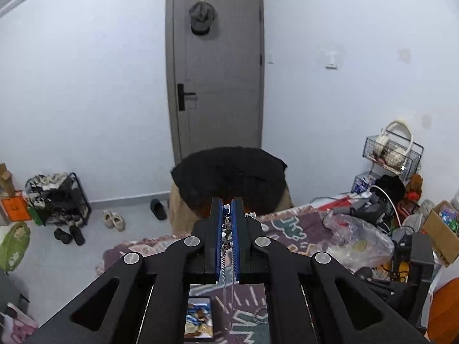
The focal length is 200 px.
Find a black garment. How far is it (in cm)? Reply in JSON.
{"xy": [226, 173], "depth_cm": 79.4}
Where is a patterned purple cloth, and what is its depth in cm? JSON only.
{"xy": [240, 317], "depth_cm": 34.8}
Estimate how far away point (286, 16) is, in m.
1.19
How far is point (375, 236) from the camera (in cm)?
41.8
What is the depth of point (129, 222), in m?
1.58
